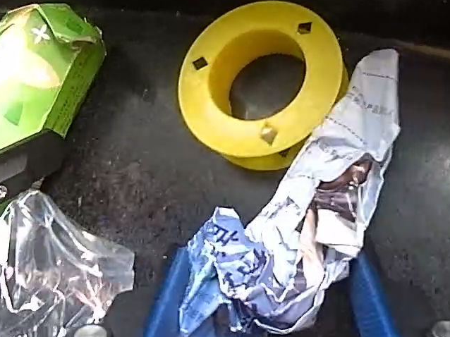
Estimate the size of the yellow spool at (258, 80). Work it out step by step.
Actual span ≈ 5.8 cm
Edges: (207, 147), (312, 11)
Span in the image = √((312 - 207)² + (147 - 11)²) = 172 px
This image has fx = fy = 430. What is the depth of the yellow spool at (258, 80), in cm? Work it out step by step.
Depth = focal length · actual span / span in the image = 430 · 5.8 / 172 = 14.5 cm
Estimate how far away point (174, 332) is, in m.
0.094
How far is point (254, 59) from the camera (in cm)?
16.3
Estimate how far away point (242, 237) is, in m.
0.116
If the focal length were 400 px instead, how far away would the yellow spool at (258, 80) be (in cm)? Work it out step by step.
Depth = focal length · actual span / span in the image = 400 · 5.8 / 172 = 13.5 cm
